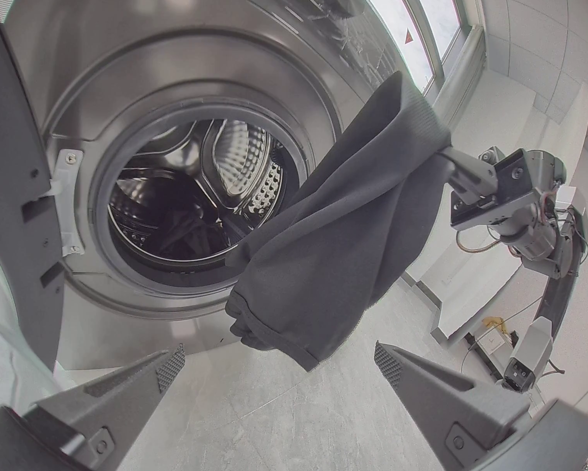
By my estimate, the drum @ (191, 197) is 52 centimetres from the camera.
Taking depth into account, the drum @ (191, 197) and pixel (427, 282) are 274 centimetres apart.
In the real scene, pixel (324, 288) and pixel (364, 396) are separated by 84 centimetres, point to point.
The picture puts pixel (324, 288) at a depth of 15 centimetres.
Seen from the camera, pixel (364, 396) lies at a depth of 66 centimetres.
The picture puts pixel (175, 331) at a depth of 36 centimetres.
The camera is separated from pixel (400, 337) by 116 centimetres.
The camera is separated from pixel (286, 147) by 26 centimetres.
